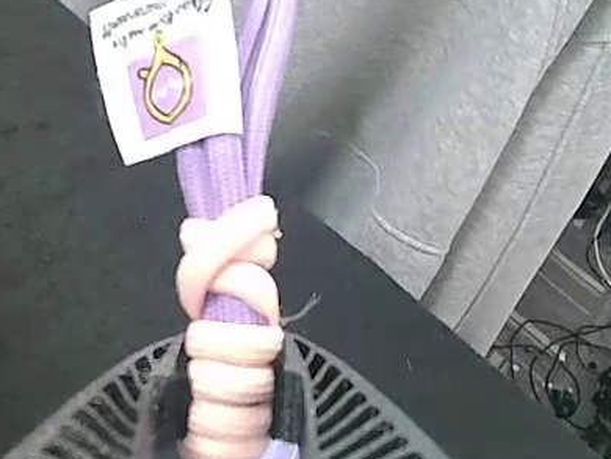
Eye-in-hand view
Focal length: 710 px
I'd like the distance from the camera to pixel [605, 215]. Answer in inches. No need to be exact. around 66 inches
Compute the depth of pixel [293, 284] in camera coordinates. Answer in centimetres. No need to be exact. around 41 centimetres
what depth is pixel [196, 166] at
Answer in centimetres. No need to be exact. around 13 centimetres
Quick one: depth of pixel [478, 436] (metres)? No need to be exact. around 0.39 metres
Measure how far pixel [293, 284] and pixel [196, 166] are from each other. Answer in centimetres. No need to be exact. around 28 centimetres
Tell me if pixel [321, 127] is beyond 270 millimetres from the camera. yes
